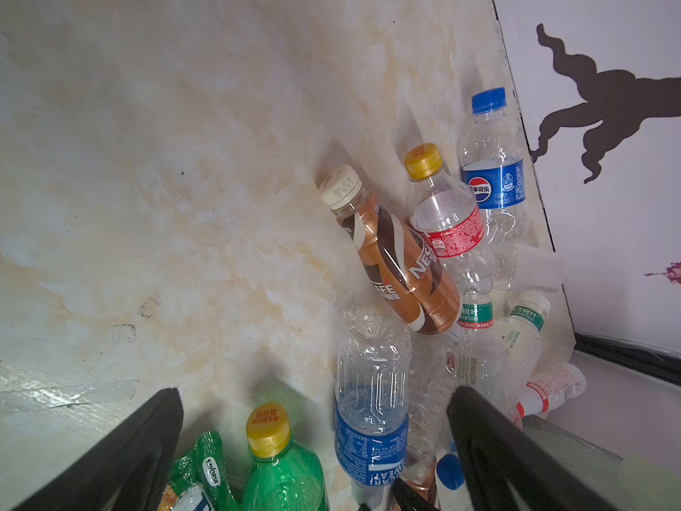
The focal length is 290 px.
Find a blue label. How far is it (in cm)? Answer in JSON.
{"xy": [372, 456], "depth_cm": 22.8}
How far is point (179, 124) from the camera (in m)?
0.175
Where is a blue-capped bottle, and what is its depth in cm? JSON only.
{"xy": [491, 146], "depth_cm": 30.2}
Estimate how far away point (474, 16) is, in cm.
32.0
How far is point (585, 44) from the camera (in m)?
0.348
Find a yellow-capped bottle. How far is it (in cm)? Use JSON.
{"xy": [287, 485], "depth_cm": 19.8}
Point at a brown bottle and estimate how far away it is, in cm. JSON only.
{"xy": [403, 268], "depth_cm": 22.7}
